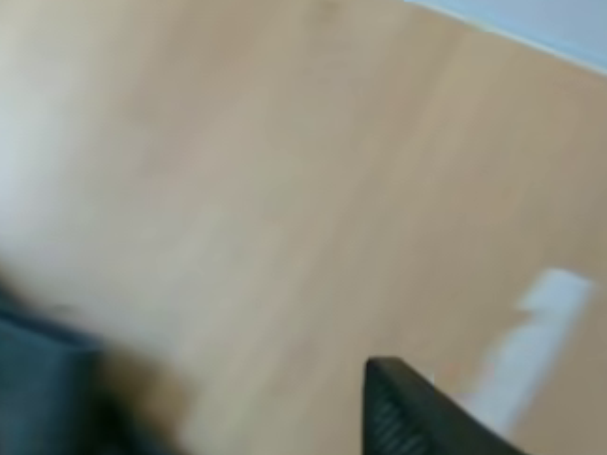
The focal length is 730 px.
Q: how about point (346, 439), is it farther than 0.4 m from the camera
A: No.
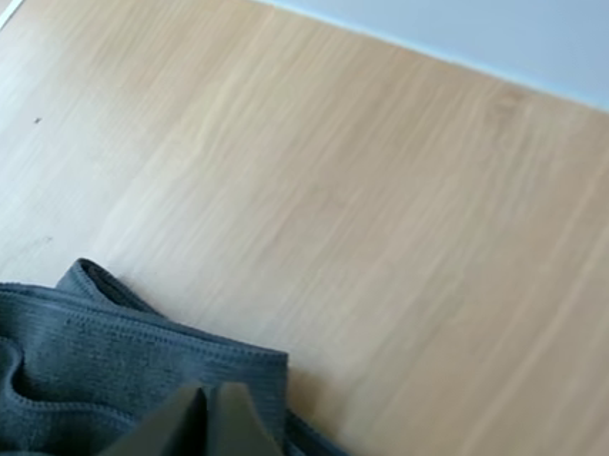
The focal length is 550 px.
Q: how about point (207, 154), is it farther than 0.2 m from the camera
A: Yes.
